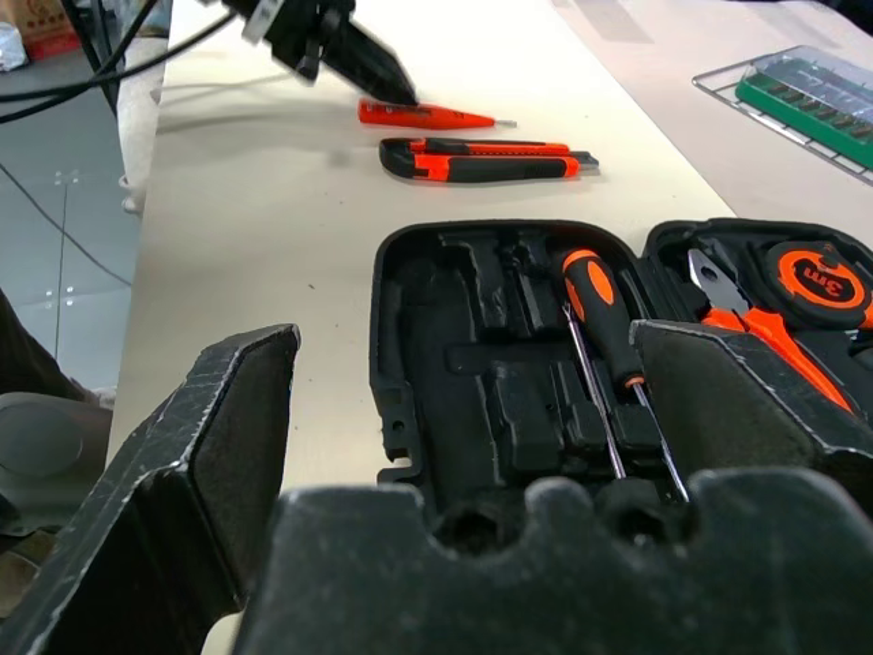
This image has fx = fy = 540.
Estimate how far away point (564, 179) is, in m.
0.38
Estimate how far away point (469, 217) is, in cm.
34.2
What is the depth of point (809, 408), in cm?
6.2
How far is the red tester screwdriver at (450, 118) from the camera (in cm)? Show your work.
Physical span: about 12.6 cm
Opposite edges: (357, 111), (516, 124)
Apparent span = sqrt((516 - 357)^2 + (124 - 111)^2) = 160 px
Depth = focal length * physical span / apparent span = 540 * 12.6 / 160 = 42.5 cm
